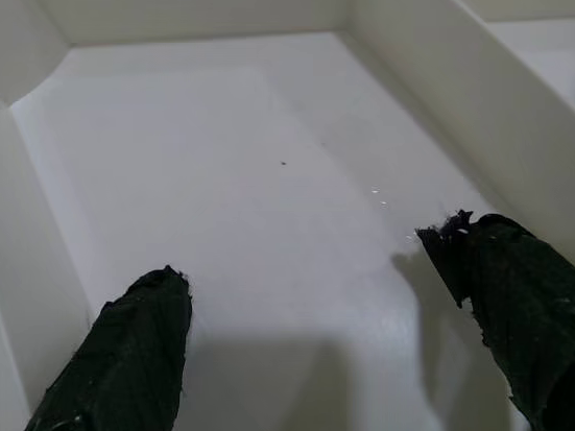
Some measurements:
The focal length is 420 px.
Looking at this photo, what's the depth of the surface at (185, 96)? 5.5 in
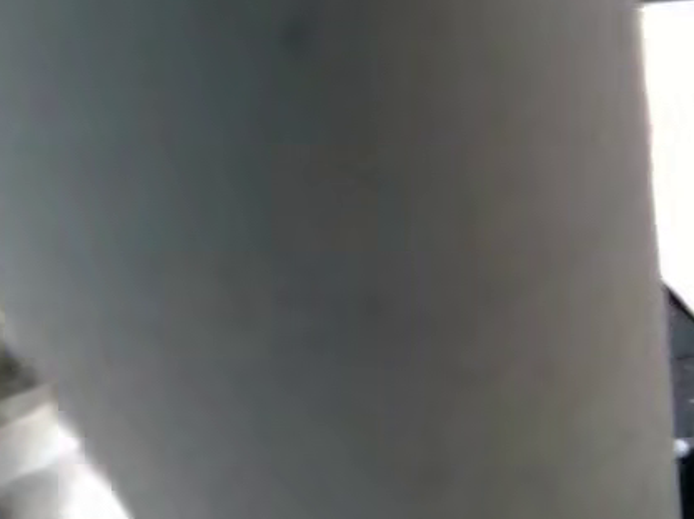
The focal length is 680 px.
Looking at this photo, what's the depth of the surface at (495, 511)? 2.1 in
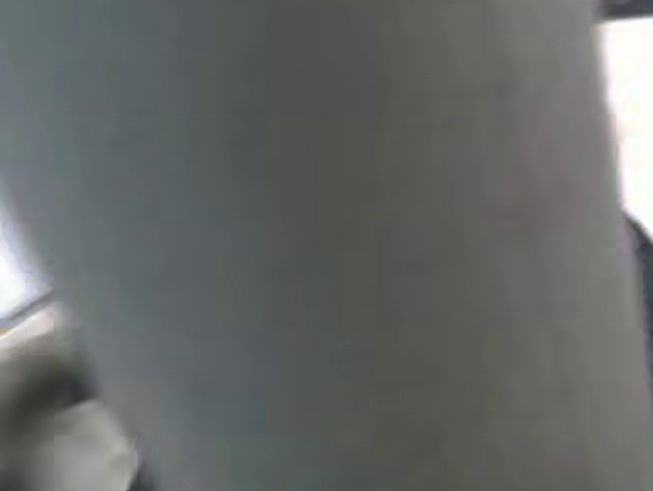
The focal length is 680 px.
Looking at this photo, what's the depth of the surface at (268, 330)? 2.1 in
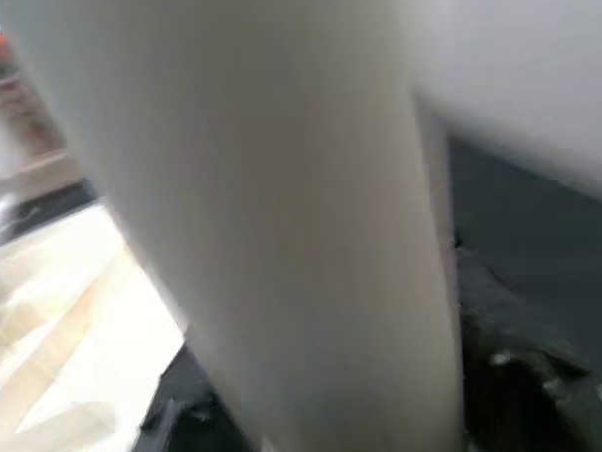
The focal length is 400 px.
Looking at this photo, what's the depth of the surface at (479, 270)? 2.7 in
